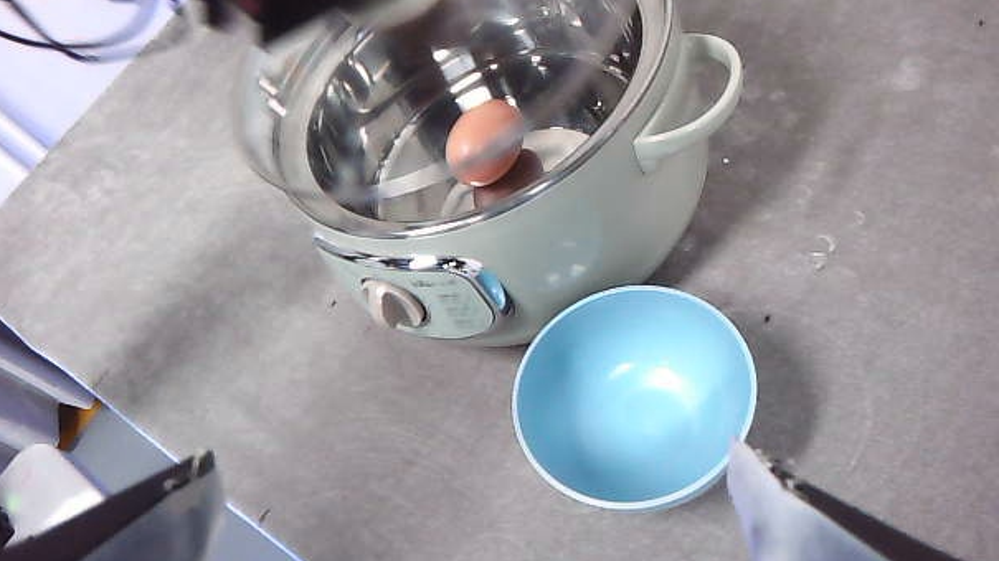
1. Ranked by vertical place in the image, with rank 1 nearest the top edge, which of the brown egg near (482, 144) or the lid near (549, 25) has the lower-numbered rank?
the lid
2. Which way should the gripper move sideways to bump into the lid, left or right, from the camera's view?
right
